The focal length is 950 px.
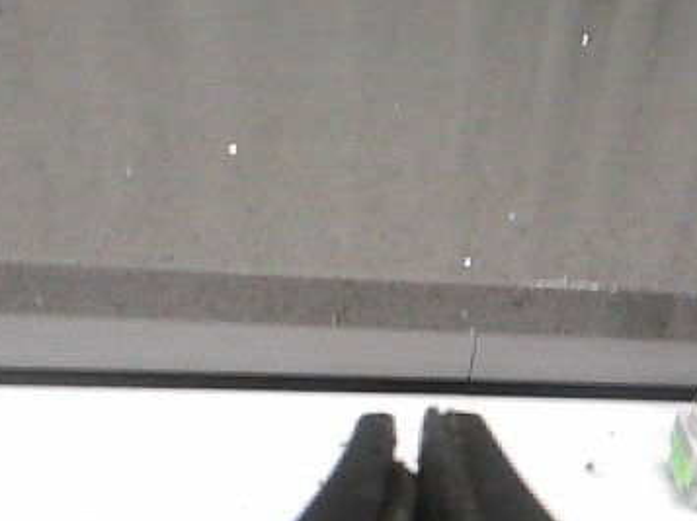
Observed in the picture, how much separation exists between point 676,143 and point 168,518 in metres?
0.459

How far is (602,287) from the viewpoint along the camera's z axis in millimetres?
551

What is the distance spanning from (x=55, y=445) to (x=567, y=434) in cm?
30.0

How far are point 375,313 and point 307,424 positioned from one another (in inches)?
3.19

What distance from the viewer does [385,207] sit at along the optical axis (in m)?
0.614

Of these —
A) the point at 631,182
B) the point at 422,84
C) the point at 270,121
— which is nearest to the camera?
the point at 631,182

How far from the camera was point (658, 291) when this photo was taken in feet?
1.808

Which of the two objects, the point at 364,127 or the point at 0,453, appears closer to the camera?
the point at 0,453

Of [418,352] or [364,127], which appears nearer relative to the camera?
[418,352]

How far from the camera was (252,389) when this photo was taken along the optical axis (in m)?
0.605

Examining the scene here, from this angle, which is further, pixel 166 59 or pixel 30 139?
pixel 166 59

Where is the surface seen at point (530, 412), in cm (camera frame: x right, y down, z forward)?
(11.5, 9.6, 59.7)

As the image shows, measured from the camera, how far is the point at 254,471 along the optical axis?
54.8 cm

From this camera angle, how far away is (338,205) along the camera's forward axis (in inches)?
24.14

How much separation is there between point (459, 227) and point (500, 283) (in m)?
0.064

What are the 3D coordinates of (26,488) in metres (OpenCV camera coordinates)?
(-0.172, 0.123, 0.534)

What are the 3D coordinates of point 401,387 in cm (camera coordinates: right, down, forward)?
(3.4, 8.1, 60.9)

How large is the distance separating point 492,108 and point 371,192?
0.177 metres

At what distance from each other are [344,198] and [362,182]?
0.082 ft

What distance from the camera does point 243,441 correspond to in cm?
56.8

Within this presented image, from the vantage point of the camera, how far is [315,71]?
0.799 metres

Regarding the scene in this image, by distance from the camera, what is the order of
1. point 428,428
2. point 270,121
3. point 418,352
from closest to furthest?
1. point 428,428
2. point 418,352
3. point 270,121

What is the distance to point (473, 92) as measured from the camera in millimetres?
780
